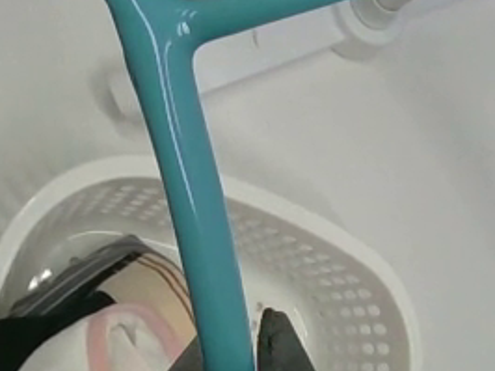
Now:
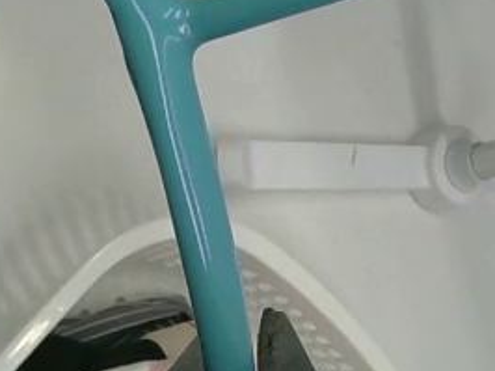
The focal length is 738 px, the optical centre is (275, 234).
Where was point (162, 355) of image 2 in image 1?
[112, 301]
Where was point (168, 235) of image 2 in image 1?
[67, 192]
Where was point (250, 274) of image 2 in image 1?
hidden
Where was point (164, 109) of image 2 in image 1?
moved
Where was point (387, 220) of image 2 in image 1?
[316, 86]
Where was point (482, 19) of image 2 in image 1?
out of view
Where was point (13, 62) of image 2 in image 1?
out of view
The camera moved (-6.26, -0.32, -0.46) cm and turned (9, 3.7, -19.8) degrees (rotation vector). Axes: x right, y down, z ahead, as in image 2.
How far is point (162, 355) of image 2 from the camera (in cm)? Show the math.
Same point in image 1: (112, 301)
Lens distortion: small
With the camera's turn undone = (112, 301) rotated by (-9, -3.7, 19.8) degrees = (24, 350)
Disparity in x = 24 − 162 = -138 px
Pixels from centre = 24 − 275 = -251 px
Depth = (focal length × move right − pixels from centre × move ahead) ÷ disparity = (738 × (-6.26) − (-251) × (-0.46)) ÷ (-138) = (-4619.88 − 115.46) ÷ (-138) = -4735.34 ÷ (-138) = 34.3 cm
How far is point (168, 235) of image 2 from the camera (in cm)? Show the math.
Same point in image 1: (67, 192)
Lens distortion: small
With the camera's turn undone = (67, 192) rotated by (-9, -3.7, 19.8) degrees = (24, 229)
Disparity in x = 24 − 168 = -144 px
Pixels from centre = 24 − 275 = -251 px
Depth = (focal length × move right − pixels from centre × move ahead) ÷ disparity = (738 × (-6.26) − (-251) × (-0.46)) ÷ (-144) = (-4619.88 − 115.46) ÷ (-144) = -4735.34 ÷ (-144) = 32.9 cm
